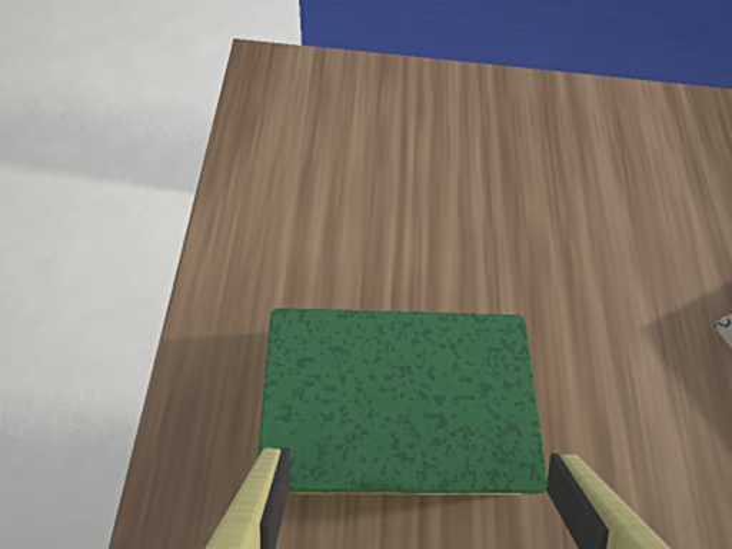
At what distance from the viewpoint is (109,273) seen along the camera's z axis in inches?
37.31

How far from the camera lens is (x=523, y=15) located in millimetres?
604

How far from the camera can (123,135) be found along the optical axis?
1083 mm

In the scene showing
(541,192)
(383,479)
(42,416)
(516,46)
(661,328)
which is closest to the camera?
(383,479)

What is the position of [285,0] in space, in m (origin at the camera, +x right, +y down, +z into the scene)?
(-0.209, -0.709, 1.296)

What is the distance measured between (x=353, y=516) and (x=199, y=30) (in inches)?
51.77

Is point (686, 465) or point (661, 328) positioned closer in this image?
point (686, 465)

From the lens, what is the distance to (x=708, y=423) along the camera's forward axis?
21.0cm

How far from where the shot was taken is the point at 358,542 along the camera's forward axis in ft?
0.60

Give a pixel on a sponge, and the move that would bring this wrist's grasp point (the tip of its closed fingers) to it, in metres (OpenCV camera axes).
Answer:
(402, 402), offset (-0.004, -0.015, 0.022)

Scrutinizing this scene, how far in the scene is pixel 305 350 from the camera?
0.18m

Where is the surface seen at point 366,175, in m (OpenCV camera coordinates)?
(0.000, -0.050, 0.250)

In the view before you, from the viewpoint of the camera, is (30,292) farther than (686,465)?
Yes

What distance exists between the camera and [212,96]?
3.758 feet

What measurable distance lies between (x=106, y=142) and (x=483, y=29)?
2.738 feet

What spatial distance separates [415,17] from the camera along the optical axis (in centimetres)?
61.6

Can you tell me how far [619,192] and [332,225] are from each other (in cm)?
14.9

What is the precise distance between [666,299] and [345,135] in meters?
0.17
